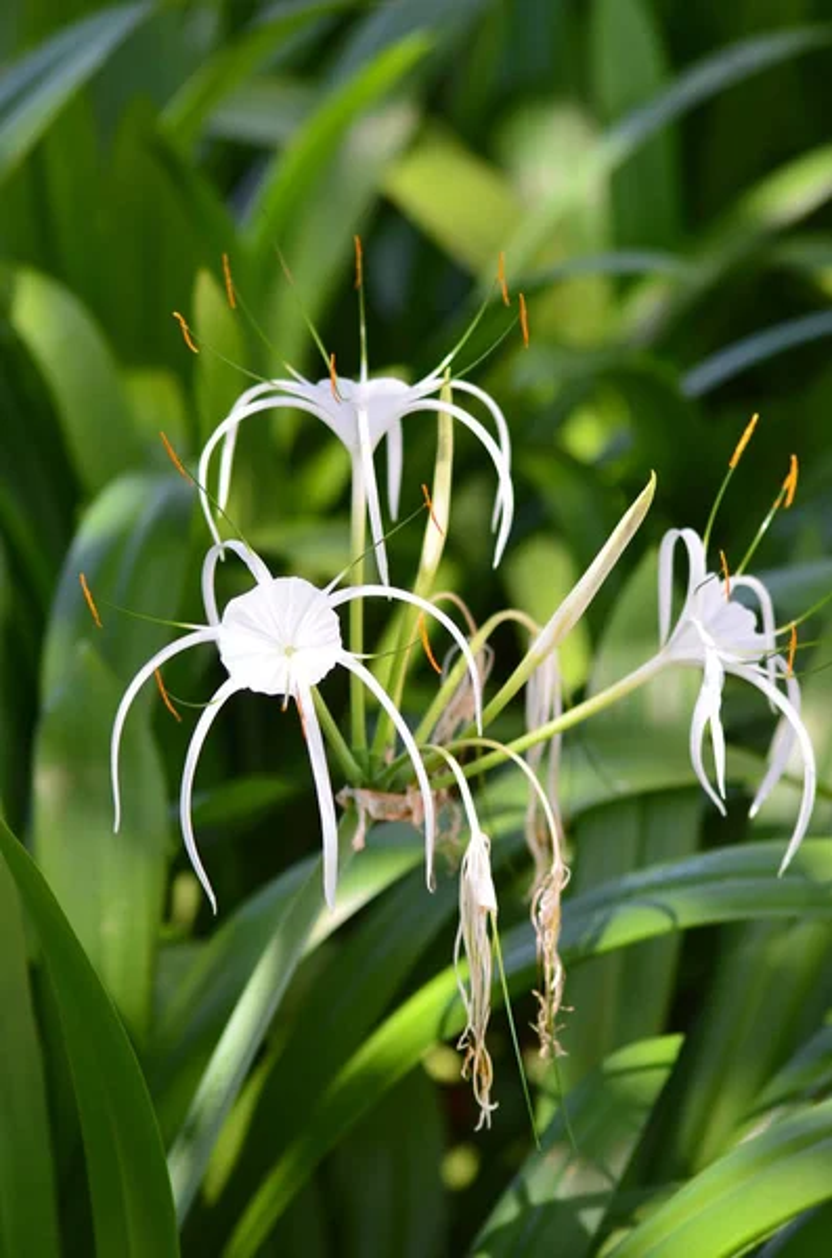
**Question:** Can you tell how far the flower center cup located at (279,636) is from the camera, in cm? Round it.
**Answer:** 79 cm

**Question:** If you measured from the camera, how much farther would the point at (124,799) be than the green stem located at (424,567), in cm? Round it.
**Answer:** 23 cm

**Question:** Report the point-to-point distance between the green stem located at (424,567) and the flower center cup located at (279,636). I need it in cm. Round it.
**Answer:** 10 cm

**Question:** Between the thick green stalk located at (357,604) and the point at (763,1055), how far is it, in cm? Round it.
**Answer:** 39 cm

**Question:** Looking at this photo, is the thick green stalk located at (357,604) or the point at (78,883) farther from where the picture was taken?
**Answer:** The point at (78,883)

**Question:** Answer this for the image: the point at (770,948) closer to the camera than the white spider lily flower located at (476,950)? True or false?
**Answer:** False

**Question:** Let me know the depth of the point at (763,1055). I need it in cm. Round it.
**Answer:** 114 cm

